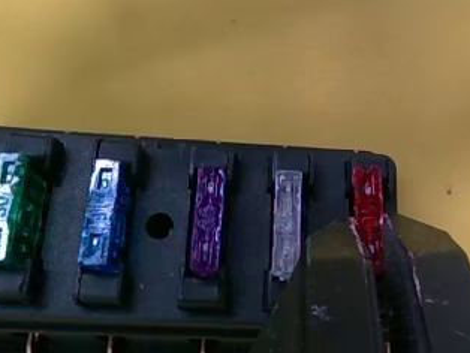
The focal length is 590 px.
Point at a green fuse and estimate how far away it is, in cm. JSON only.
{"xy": [9, 243], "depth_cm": 9.9}
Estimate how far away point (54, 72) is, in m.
0.142
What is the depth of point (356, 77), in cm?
15.3
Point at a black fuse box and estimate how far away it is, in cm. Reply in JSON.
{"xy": [45, 314], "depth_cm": 10.3}
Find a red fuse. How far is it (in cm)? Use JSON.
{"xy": [365, 178], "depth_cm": 11.2}
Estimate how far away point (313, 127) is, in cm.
14.7
